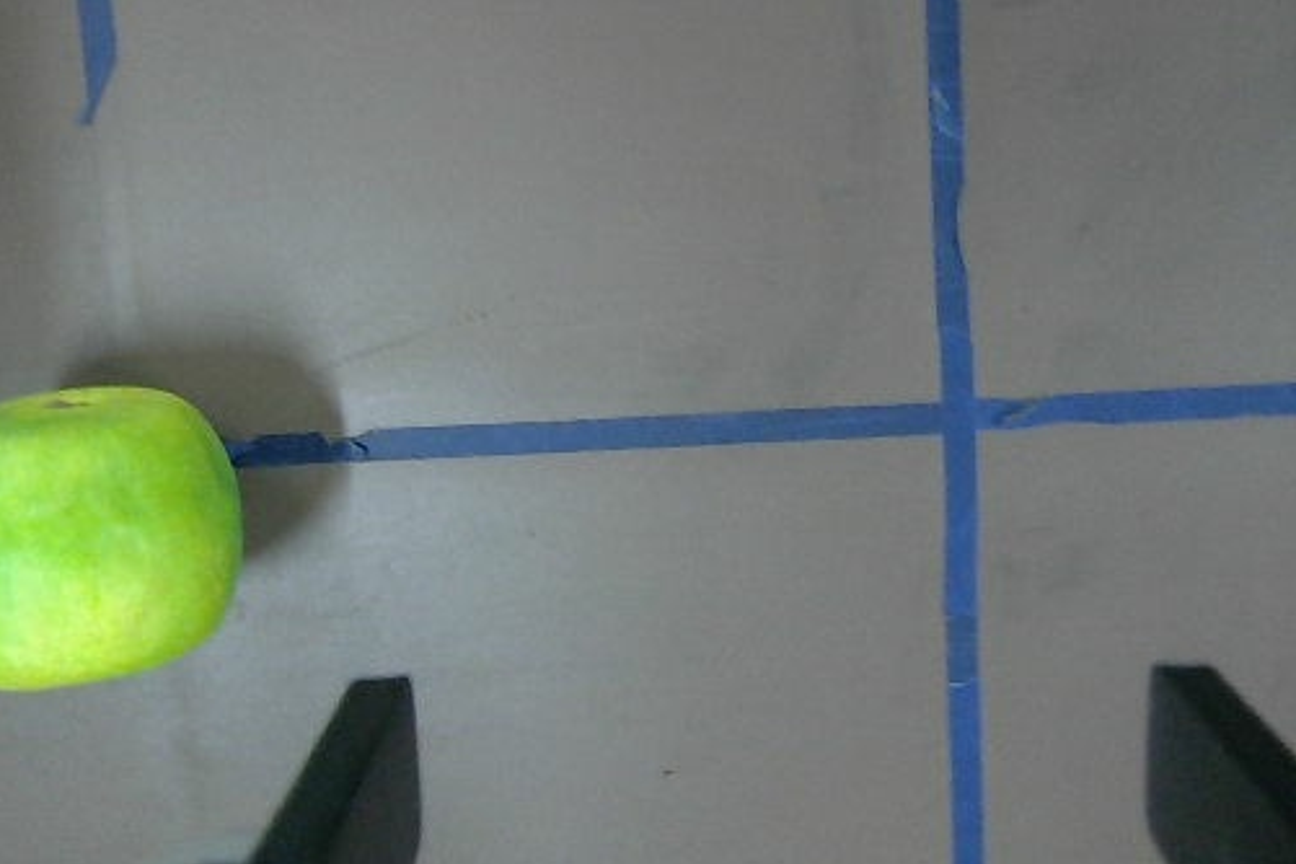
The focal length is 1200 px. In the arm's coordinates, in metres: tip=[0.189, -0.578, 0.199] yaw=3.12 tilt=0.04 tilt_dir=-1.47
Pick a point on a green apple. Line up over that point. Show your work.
Green apple: at (78, 521)
Spot straight below the gripper: (731, 410)
Error right in the picture ~ -0.164 m
Error up in the picture ~ -0.011 m
Picture right, in the arm's axes = (cos(yaw), sin(yaw)) = (cos(3.12), sin(3.12)) = (-1.000, 0.022)
Picture up, in the arm's axes = (-sin(yaw), cos(yaw)) = (-0.022, -1.000)
Move = error right * picture right + error up * picture up = -0.164 * (-1.000, 0.022) + (-0.011) * (-0.022, -1.000) = (0.164, 0.007) m
Goal = tip + move = (0.189, -0.578) + (0.164, 0.007) = (0.353, -0.571) m
Distance to move = sqrt(0.164**2 + 0.007**2) = 0.164 m
Lined up already (within 0.02 m)? 0.164 >= 0.02, so no
